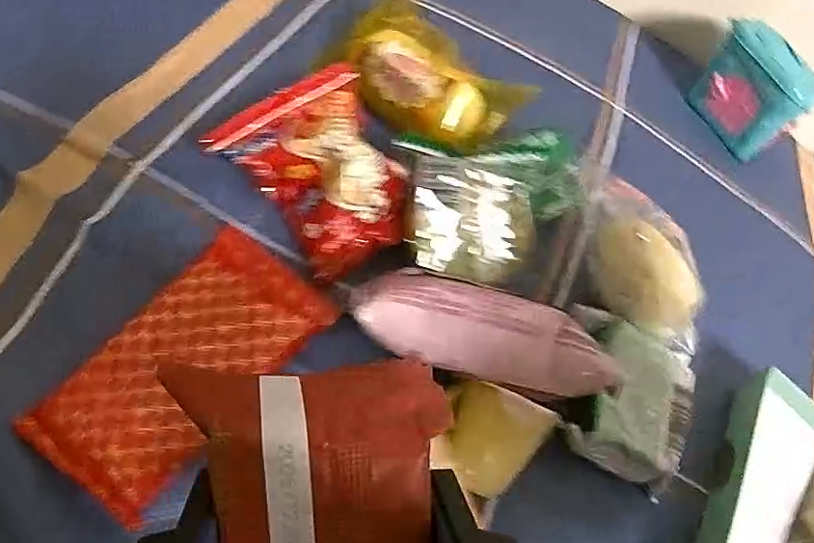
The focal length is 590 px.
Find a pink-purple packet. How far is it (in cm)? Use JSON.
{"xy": [488, 338], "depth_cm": 19.4}
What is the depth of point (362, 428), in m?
0.105
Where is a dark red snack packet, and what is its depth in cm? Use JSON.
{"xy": [324, 540], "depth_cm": 9.7}
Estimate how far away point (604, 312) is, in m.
0.239
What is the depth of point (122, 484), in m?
0.188
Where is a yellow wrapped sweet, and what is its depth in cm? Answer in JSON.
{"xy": [420, 77], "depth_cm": 25.7}
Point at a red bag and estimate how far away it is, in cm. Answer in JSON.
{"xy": [324, 174], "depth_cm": 23.3}
